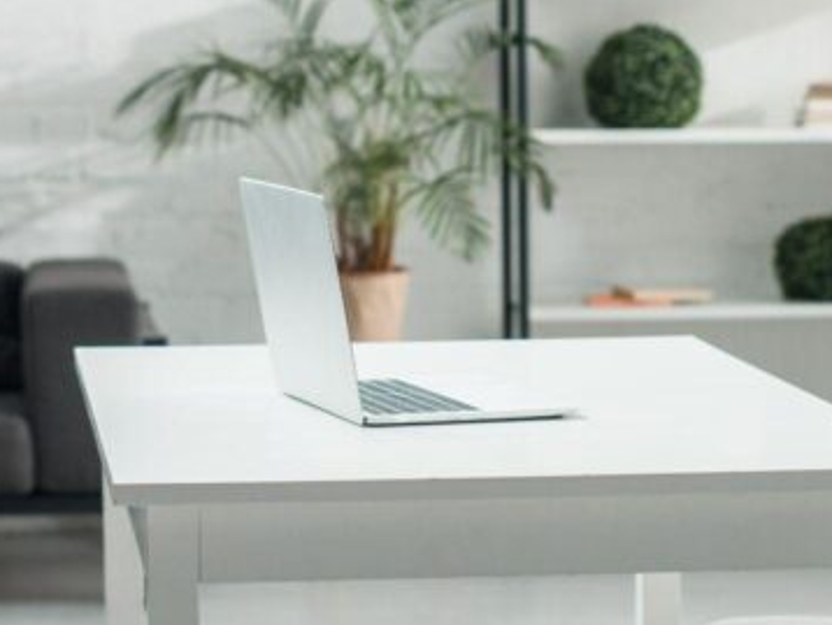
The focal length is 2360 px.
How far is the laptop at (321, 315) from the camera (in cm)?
211.1
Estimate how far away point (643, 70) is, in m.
4.934
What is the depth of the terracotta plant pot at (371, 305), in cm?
477.3
